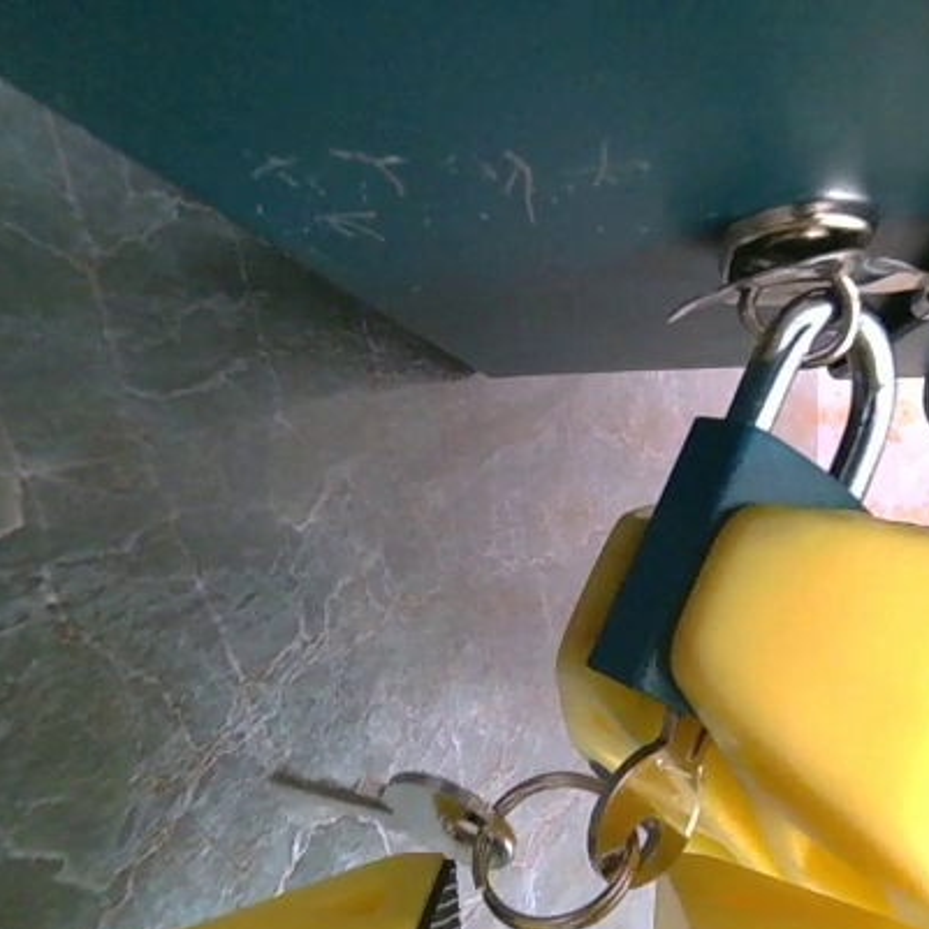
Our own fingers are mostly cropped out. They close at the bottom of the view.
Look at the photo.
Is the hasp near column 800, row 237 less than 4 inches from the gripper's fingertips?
Yep
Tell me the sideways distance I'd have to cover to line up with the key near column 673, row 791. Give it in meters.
right by 0.011
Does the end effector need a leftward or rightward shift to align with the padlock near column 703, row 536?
right
